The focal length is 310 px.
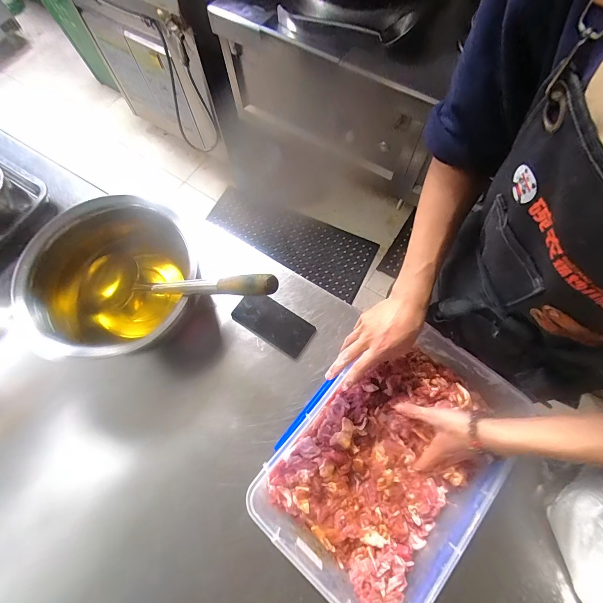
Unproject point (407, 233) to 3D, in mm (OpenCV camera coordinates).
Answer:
(534, -344, 1580)

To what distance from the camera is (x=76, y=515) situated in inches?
22.36

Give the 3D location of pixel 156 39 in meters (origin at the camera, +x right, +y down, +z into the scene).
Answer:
(-0.769, -1.387, 1.663)

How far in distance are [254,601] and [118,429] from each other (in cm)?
36.4

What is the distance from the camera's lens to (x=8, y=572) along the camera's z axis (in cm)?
53.0

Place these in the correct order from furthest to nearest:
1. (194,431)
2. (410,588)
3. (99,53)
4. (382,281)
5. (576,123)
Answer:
1. (99,53)
2. (382,281)
3. (194,431)
4. (410,588)
5. (576,123)

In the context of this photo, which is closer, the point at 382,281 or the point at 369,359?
the point at 369,359

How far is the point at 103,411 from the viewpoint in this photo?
0.59 metres

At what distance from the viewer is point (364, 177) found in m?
1.51

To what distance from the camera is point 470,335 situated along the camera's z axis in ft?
1.39

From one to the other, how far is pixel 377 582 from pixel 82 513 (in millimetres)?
521

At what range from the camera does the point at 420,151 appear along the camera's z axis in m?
1.14

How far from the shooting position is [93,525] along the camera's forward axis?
566mm

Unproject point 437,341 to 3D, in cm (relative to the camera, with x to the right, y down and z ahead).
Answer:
(21.3, 6.2, 49.2)

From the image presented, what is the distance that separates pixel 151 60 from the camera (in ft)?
5.29

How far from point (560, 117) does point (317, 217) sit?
150.1 cm

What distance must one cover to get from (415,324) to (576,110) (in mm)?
284

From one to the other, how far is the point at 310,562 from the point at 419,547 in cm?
15.9

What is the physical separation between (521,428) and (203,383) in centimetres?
50.4

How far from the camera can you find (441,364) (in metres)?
0.53

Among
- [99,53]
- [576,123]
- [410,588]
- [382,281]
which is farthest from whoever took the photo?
[99,53]

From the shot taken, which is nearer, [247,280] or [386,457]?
[247,280]

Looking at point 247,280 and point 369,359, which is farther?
point 369,359
